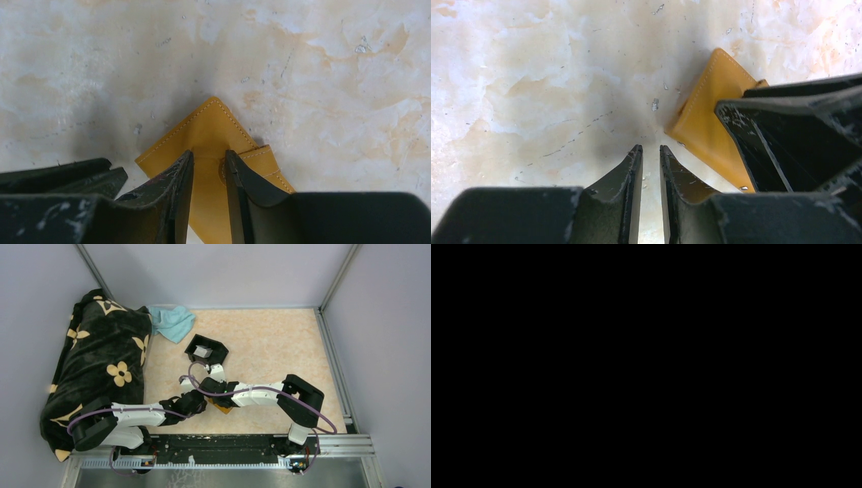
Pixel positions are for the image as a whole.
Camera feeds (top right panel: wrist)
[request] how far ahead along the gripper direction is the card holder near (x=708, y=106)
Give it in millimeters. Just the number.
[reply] 29
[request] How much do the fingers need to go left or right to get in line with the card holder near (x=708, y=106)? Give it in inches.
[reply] right 1.6
